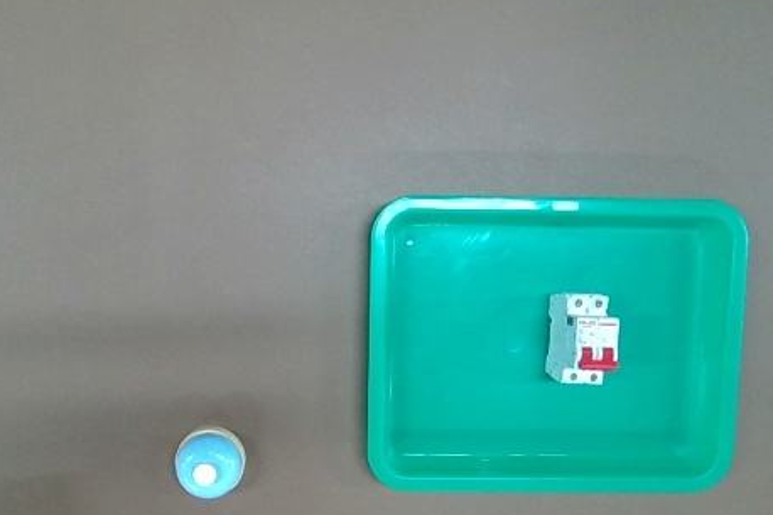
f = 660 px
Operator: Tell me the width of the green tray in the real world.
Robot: 33.4 cm.
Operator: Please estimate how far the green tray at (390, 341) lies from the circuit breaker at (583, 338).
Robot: 16.1 cm.
